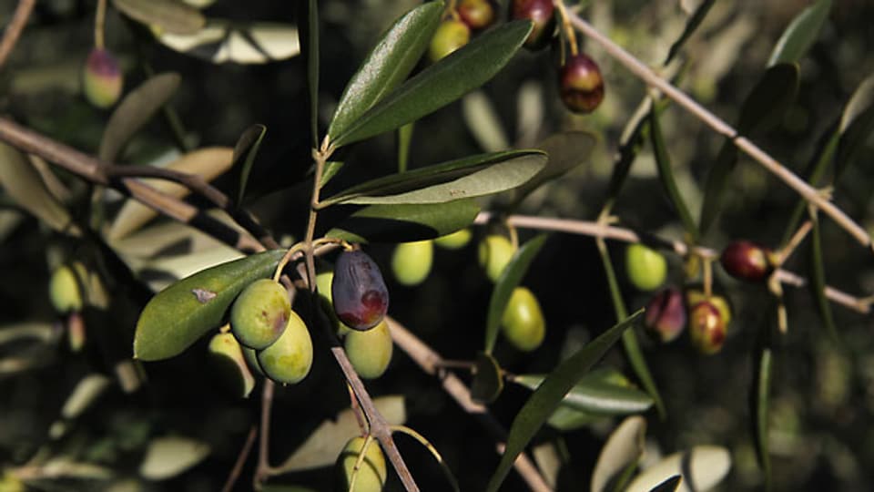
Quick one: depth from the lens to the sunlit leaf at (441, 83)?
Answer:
0.413 meters
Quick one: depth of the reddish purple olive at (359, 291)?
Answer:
0.408 meters
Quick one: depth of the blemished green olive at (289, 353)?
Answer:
0.416 meters
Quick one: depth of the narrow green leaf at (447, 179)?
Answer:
0.413 meters
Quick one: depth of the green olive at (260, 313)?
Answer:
0.401 meters
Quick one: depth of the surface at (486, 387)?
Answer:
0.520 meters
